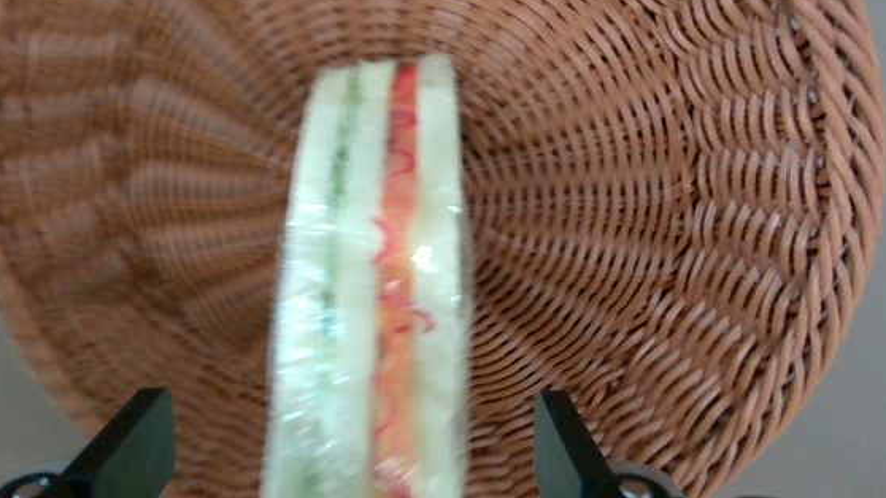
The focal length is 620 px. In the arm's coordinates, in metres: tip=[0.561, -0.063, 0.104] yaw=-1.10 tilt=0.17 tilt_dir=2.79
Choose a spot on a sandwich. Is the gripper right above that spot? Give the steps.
Sandwich: pixel (370, 354)
Going straight down, the gripper lands at: (358, 398)
Error right in the image ≈ 0.004 m
Error up in the image ≈ 0.014 m
Image right, in the arm's axes = (cos(yaw), sin(yaw)) = (cos(-1.10), sin(-1.10)) = (0.454, -0.891)
Image up, in the arm's axes = (-sin(yaw), cos(yaw)) = (0.891, 0.454)
Move = error right * image right + error up * image up = 0.004 * (0.454, -0.891) + 0.014 * (0.891, 0.454) = (0.014, 0.003) m
Goal = tip + move = (0.561, -0.063) + (0.014, 0.003) = (0.575, -0.060) m
Distance to move = sqrt(0.014^2 + 0.003^2) = 0.014 m
Lined up (within 0.02 m)? 0.014 < 0.02, so yes
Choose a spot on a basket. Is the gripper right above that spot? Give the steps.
Basket: pixel (654, 130)
Going straight down, the gripper lands at: (358, 398)
Error right in the image ≈ 0.092 m
Error up in the image ≈ 0.059 m
Image right, in the arm's axes = (cos(yaw), sin(yaw)) = (cos(-1.10), sin(-1.10)) = (0.454, -0.891)
Image up, in the arm's axes = (-sin(yaw), cos(yaw)) = (0.891, 0.454)
Move = error right * image right + error up * image up = 0.092 * (0.454, -0.891) + 0.059 * (0.891, 0.454) = (0.094, -0.055) m
Goal = tip + move = (0.561, -0.063) + (0.094, -0.055) = (0.655, -0.118) m
Distance to move = sqrt(0.094^2 + (-0.055)^2) = 0.109 m
Lined up (within 0.02 m)? 0.109 >= 0.02, so no
